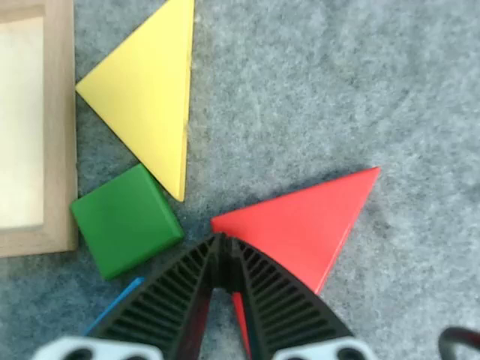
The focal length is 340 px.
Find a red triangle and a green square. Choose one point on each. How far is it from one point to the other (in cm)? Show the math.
Red triangle: pixel (307, 220), depth ≈ 12.7 cm
Green square: pixel (127, 219), depth ≈ 13.5 cm
Gap in the image plane ≈ 7.1 cm
Depth gap = 13.5 - 12.7 = 0.8 cm
Straight-line distance = √(gap in the image plane² + depth gap²) = √(7.1² + 0.8²) = 7.1 cm
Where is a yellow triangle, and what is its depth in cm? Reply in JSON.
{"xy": [146, 93], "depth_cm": 14.2}
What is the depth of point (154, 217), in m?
0.134
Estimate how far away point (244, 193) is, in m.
0.141
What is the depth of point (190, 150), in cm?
14.6
